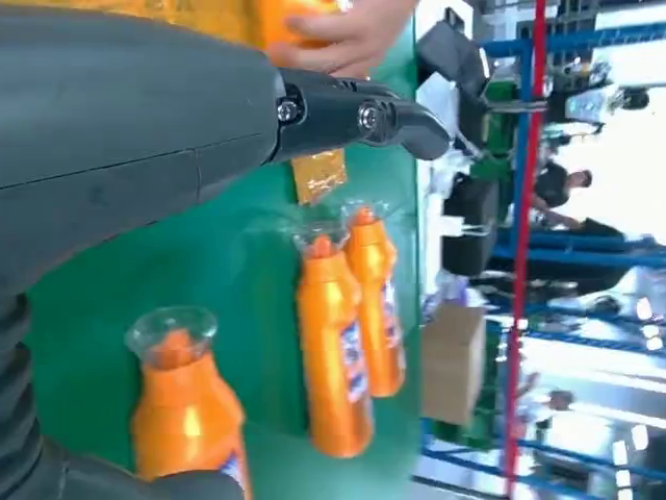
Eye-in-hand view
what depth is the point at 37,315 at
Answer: About 25.7cm.
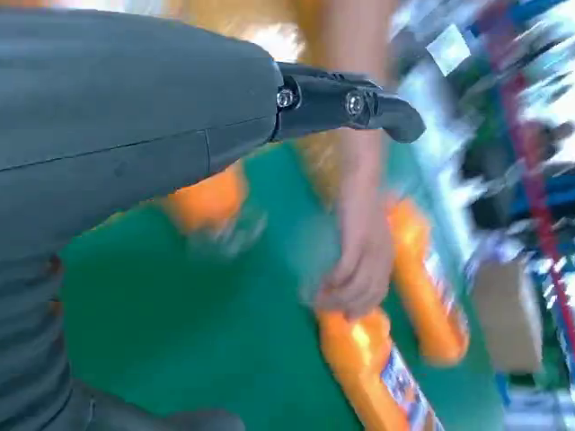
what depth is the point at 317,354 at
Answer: About 39.9cm.
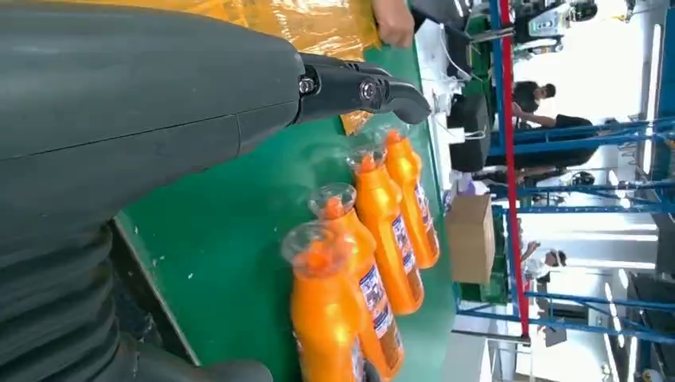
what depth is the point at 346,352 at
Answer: About 34.0cm.
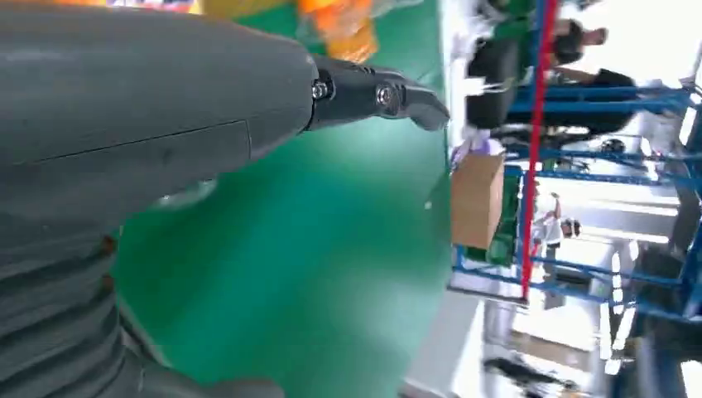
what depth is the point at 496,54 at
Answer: About 97.1cm.
